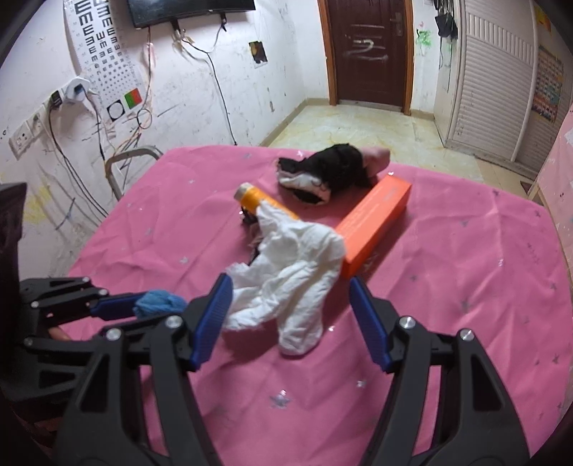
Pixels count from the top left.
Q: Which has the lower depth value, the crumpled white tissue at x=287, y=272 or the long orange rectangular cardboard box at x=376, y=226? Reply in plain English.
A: The crumpled white tissue is closer.
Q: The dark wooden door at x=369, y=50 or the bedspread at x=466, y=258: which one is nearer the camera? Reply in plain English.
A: That's the bedspread.
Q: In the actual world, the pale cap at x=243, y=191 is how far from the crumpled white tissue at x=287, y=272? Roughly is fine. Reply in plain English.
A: Looks like 0.07 m.
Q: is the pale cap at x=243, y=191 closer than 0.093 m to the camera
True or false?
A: False
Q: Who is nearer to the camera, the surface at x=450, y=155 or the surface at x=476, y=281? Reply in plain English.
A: The surface at x=476, y=281 is nearer.
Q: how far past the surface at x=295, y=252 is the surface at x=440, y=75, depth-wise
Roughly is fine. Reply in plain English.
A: Looks like 1.19 m.
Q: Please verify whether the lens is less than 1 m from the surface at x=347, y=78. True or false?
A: False
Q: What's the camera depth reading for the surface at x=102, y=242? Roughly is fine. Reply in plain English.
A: I'd estimate 0.20 m.
